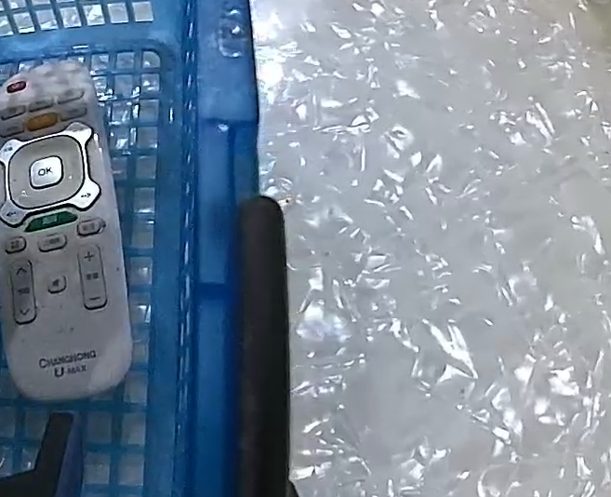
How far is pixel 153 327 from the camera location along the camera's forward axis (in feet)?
0.662

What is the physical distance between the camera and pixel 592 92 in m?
0.277

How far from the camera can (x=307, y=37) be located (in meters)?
0.265

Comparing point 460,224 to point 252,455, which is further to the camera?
point 460,224

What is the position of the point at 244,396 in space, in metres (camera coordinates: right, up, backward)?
(-0.007, -0.018, -0.068)

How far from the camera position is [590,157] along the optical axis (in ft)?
0.851

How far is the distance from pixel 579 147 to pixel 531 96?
0.035m

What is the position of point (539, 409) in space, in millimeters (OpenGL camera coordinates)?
(98, -60, -211)

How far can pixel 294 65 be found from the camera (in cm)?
25.7

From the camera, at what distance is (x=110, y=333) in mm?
174

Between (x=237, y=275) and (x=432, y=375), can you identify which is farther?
(x=432, y=375)

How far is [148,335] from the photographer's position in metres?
0.200

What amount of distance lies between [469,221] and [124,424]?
0.525ft

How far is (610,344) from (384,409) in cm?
11.1

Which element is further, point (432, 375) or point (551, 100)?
point (551, 100)

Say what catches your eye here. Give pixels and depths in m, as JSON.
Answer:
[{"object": "blue basket", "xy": [220, 134], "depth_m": 0.082}, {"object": "white remote", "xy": [55, 227], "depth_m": 0.179}, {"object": "pearly table", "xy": [509, 208], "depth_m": 0.242}]

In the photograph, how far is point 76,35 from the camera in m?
0.242
